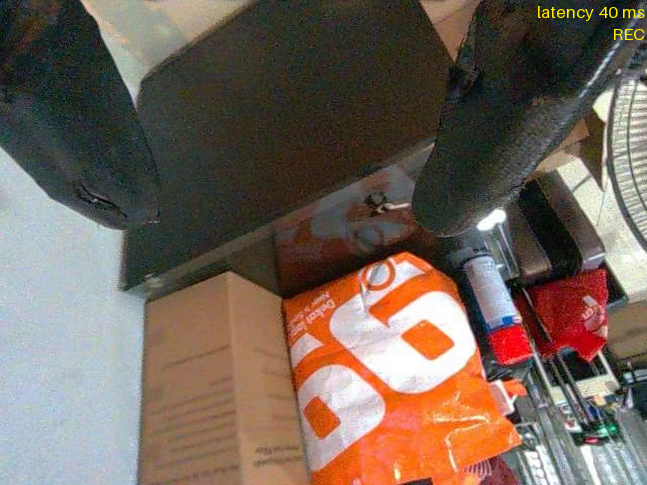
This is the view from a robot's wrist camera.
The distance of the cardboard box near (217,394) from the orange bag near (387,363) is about 23 centimeters.
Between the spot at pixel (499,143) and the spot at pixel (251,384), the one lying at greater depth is the spot at pixel (251,384).
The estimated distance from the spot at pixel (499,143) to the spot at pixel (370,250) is 55 centimeters.
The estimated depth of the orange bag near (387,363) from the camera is 56 centimeters.
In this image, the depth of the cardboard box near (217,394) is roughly 51 centimeters.
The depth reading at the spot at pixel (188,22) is 79 centimeters.
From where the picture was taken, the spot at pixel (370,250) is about 61 centimeters away.
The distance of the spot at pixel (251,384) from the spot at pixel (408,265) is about 27 centimeters.
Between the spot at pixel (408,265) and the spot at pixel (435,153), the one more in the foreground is the spot at pixel (435,153).
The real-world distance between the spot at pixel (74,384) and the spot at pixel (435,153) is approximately 56 centimeters.
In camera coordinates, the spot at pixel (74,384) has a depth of 50 centimeters.
